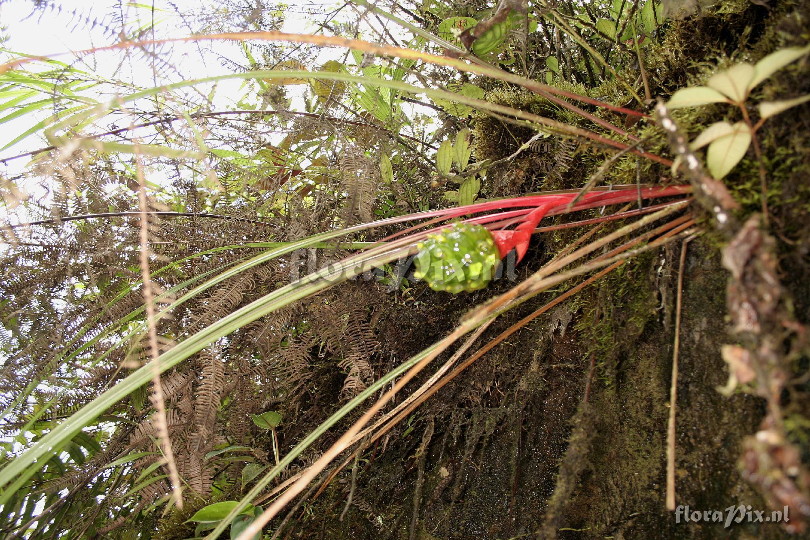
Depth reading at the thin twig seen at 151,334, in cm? 29.8
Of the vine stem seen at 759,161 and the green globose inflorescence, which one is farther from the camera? green globose inflorescence
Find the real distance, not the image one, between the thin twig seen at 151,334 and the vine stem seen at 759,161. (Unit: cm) 35.3
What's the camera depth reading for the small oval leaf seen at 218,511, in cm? 46.5
